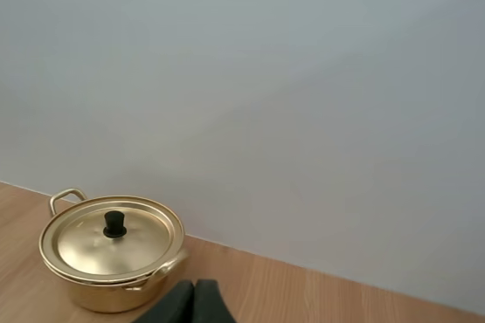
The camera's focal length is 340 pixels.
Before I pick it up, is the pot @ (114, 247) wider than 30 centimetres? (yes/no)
No.
